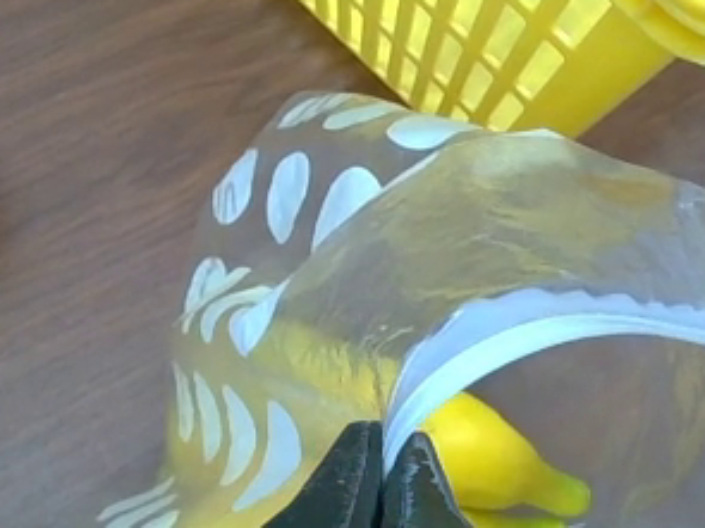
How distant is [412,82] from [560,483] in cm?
17.6

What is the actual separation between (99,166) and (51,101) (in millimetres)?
36

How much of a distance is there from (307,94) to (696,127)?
0.186 metres

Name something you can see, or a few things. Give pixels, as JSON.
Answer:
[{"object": "zip-top bag", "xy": [569, 261]}, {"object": "zipper", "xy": [608, 323]}]

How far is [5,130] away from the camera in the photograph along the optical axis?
41.7cm

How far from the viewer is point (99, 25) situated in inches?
16.97

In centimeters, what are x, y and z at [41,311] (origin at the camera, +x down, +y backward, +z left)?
(2.0, -39.9, 12.8)

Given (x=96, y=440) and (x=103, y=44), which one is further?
(x=103, y=44)

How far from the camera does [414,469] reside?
0.124m

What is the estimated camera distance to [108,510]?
0.380 metres

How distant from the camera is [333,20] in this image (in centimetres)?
40.7

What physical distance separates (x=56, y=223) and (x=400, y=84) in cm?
15.7

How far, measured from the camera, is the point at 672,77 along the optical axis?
1.453 feet

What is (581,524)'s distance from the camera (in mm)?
389

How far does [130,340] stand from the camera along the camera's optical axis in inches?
15.68

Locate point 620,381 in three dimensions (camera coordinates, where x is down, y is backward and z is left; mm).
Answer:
(52, -407, -120)
